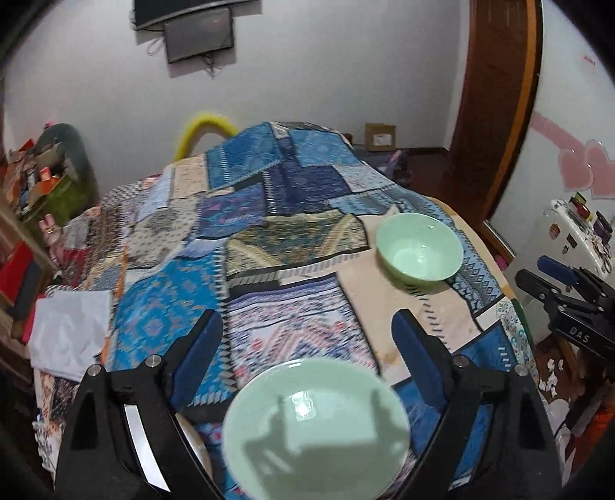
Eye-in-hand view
**Need depth of the spot at 160,152 from the camera. A rough figure will do. Tell me briefly.**
About 122 cm.

**Tell me how far into the scene the spot at 290,399 sits, measured from the camera. A rough figure will do. Tell me briefly.**
I'd say 22 cm.

**Say the depth of the spot at 293,297. A rough figure will do. Tell me briefly.**
Estimated at 32 cm.

**How much larger is the depth of the spot at 271,228 than that of the spot at 161,279? A rough figure will do. Tell me briefly.**
Depth difference is 10 cm.

**How far does the spot at 160,152 sit from the spot at 293,297? A rough figure will do. Tell me briefly.**
~148 cm

